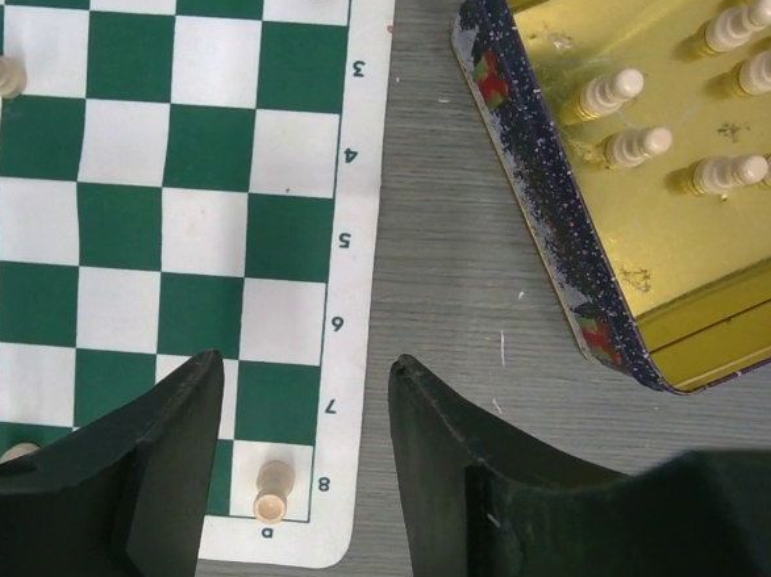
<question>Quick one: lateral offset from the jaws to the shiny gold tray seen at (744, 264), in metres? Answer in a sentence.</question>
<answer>I need to move sideways to line up with the shiny gold tray seen at (744, 264), and the move is 0.192 metres to the right.</answer>
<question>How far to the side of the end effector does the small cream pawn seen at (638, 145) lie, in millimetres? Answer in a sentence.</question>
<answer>With respect to the gripper tips, the lateral displacement of the small cream pawn seen at (638, 145) is 129 millimetres to the right.</answer>
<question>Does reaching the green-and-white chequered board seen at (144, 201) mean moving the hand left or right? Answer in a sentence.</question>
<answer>From the hand's current position, the green-and-white chequered board seen at (144, 201) is to the left.</answer>
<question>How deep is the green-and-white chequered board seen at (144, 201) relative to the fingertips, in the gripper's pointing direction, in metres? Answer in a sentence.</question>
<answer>The approach depth from the fingertips to the green-and-white chequered board seen at (144, 201) is about 0.109 metres.</answer>
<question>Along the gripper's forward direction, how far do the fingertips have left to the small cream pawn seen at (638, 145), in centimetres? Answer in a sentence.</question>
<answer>Measured along the approach axis, the fingertips are short of the small cream pawn seen at (638, 145) by 10.2 centimetres.</answer>
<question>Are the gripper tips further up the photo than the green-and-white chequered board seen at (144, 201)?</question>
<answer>No.</answer>
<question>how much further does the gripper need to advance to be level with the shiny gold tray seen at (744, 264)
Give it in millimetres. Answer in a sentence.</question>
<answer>To be level with the shiny gold tray seen at (744, 264), the gripper must still advance 86 millimetres.</answer>
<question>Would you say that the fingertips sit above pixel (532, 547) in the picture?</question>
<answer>Yes.</answer>
